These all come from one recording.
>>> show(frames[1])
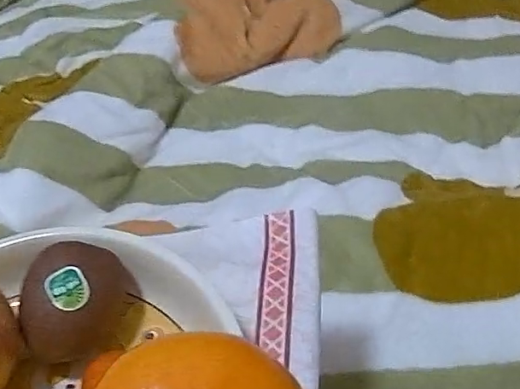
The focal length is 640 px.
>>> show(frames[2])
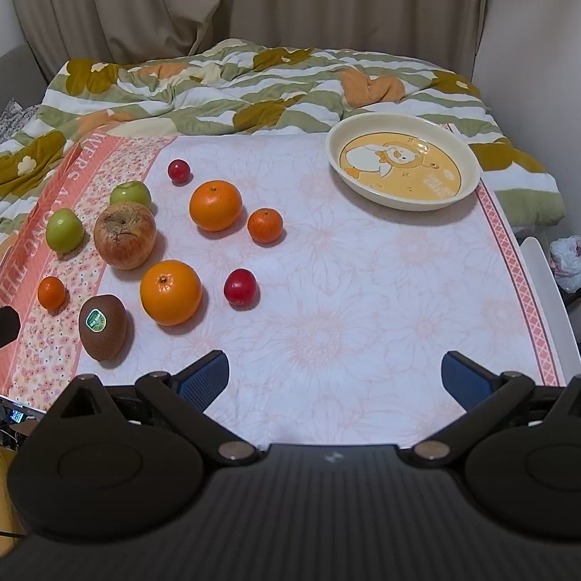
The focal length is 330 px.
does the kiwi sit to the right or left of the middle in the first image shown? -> left
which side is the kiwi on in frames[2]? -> left
